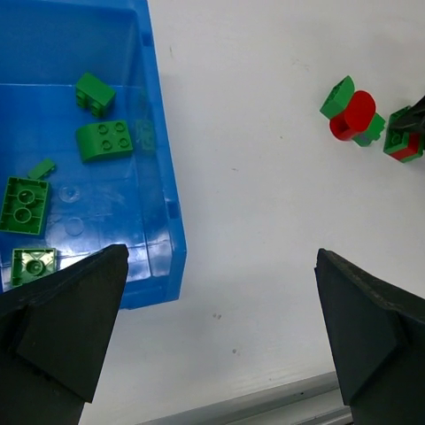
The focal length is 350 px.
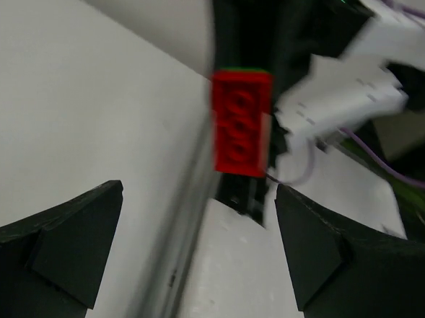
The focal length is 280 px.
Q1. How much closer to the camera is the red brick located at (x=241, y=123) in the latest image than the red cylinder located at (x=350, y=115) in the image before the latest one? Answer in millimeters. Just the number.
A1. 251

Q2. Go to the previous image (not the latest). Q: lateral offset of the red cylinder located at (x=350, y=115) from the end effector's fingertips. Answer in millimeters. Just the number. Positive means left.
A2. -149

